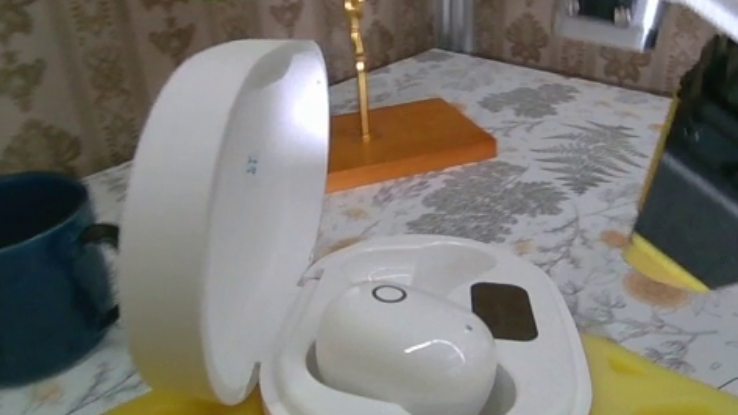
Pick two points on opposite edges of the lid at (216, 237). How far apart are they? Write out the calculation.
Physical size ≈ 3.8 cm
Edges: (184, 394), (257, 41)
Size in pixels = sqrt((257 - 184)^2 + (394 - 41)^2) = 360 px
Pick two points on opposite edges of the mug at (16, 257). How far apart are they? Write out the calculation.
Physical size ≈ 11.6 cm
Edges: (16, 173), (16, 384)
Size in pixels = 384 - 173 = 211 px
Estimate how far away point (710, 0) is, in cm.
20.1
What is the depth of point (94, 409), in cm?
30.4
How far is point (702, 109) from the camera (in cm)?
20.0
